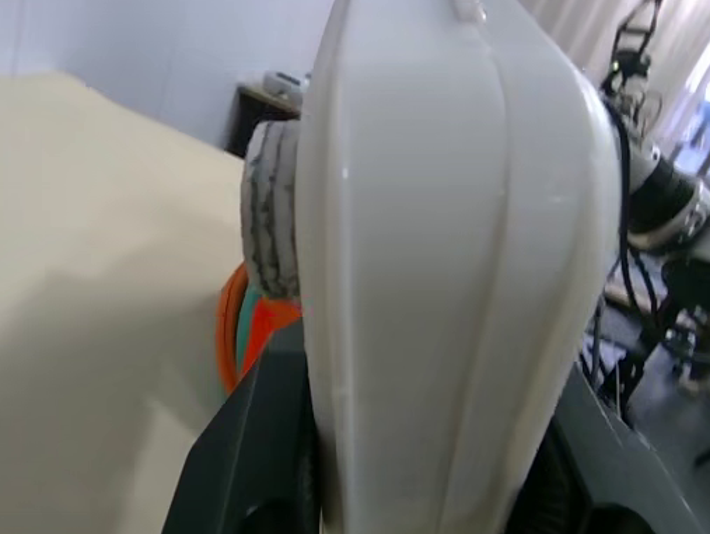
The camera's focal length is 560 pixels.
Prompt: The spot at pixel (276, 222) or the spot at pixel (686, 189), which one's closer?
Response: Going with the spot at pixel (276, 222).

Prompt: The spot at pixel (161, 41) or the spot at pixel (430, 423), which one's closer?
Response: Going with the spot at pixel (430, 423).

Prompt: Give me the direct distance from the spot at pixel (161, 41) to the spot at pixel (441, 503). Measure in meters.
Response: Around 0.899 m.

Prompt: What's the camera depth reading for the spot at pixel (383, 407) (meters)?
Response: About 0.056 m.

